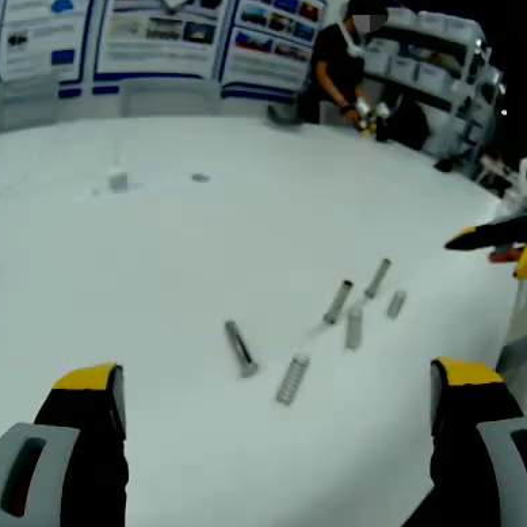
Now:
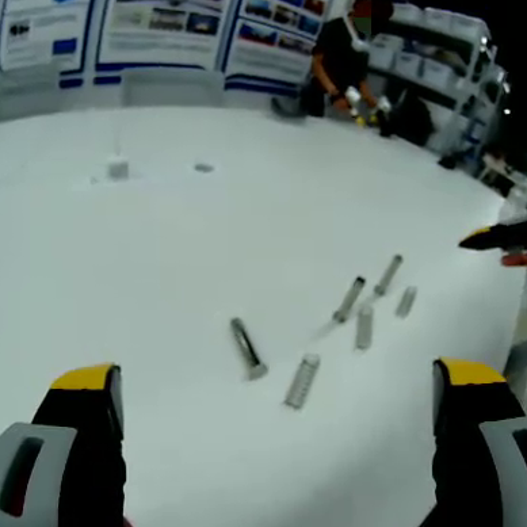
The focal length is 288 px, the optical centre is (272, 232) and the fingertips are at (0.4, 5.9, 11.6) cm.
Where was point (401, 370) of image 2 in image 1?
[393, 369]
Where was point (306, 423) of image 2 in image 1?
[299, 420]
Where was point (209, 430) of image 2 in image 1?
[204, 425]
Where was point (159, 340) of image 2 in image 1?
[157, 343]
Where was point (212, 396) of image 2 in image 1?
[207, 393]
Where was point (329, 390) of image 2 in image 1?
[321, 388]
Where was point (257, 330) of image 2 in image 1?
[249, 331]
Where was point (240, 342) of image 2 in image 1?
[234, 342]
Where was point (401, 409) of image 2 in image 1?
[395, 408]
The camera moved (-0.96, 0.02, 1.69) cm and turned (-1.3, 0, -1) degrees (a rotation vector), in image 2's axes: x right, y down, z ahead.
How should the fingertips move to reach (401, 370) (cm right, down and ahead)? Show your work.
Same point in image 1: (393, 369)
Lens distortion: too large to triangulate
Depth ~ 25.1 cm
Right of the camera ~ 13.3 cm
Down from the camera ~ 14.2 cm
Offset = (right, down, depth) - fingertips = (13.3, 14.2, 25.1) - (0.4, 5.9, 11.6) = (12.9, 8.3, 13.5) cm
Between the fingers? no
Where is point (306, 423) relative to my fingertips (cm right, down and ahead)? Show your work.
Same point in image 1: (299, 420)
Lens distortion: too large to triangulate
Depth ~ 19.2 cm
Right of the camera ~ 2.7 cm
Down from the camera ~ 15.2 cm
Offset = (right, down, depth) - fingertips = (2.7, 15.2, 19.2) - (0.4, 5.9, 11.6) = (2.3, 9.3, 7.6) cm
Between the fingers? no
